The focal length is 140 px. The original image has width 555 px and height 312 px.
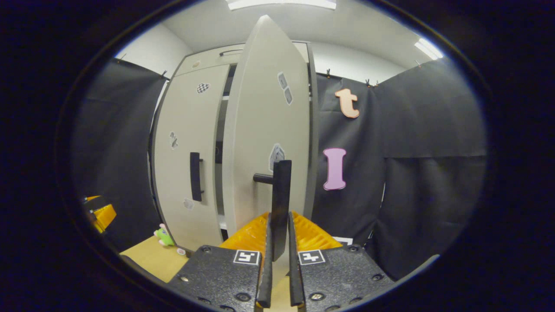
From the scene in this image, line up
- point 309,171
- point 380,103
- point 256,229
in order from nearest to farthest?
point 256,229
point 309,171
point 380,103

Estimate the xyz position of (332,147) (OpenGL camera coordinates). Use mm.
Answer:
(380, 97, -913)

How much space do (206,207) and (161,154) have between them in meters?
0.25

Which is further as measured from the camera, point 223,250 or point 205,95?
point 205,95

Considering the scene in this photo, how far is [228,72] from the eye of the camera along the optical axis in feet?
1.14

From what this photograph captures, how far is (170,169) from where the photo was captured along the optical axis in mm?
341

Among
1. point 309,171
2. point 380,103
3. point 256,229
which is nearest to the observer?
point 256,229

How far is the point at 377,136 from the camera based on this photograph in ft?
2.89

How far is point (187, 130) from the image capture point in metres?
0.34

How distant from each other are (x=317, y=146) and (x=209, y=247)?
0.33 metres

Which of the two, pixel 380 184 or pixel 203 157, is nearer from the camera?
pixel 203 157

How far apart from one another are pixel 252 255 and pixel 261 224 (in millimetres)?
51

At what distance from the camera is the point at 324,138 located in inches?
35.79

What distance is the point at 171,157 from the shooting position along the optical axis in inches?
13.34

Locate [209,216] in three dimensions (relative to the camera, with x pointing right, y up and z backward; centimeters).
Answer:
(-21.3, -20.1, -35.7)

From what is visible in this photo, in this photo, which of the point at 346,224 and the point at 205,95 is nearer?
the point at 205,95

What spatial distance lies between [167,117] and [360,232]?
1.51m

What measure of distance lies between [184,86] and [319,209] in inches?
43.50

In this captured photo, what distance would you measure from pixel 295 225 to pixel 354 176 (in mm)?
967

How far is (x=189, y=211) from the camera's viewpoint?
35.6 cm

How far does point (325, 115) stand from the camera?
0.90 metres

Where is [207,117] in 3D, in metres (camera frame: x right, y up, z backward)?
(-0.198, 0.135, -0.340)

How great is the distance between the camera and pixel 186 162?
13.44 inches
